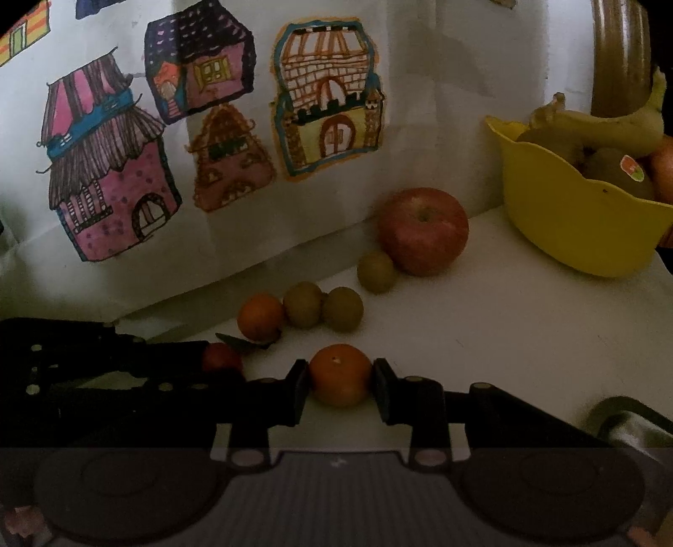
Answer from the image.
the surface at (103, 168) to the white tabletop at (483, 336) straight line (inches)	9.9
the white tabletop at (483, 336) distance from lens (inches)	7.4
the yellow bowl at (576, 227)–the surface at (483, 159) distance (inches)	5.3
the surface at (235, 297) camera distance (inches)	8.5
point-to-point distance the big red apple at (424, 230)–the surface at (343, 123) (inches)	3.6
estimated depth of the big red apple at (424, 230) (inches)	8.3
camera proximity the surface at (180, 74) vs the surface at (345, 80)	surface at (180, 74)
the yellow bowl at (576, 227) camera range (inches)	7.2
